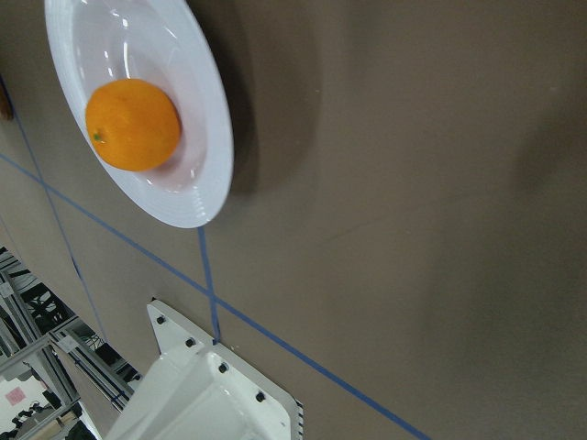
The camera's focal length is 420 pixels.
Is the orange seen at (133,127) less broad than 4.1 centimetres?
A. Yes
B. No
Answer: B.
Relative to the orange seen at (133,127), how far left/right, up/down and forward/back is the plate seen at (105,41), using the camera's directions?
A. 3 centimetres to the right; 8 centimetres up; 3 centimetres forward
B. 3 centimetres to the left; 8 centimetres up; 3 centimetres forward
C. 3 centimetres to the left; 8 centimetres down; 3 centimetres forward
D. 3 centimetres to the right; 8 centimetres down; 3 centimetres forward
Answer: B.
